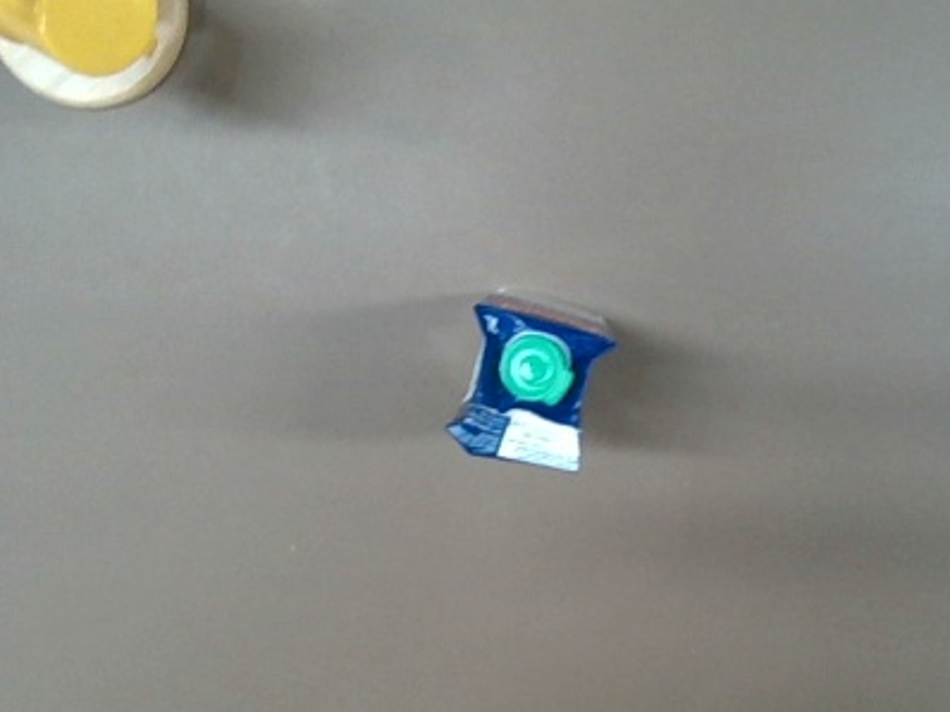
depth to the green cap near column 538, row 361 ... 44.0 cm
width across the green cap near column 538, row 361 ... 3.3 cm
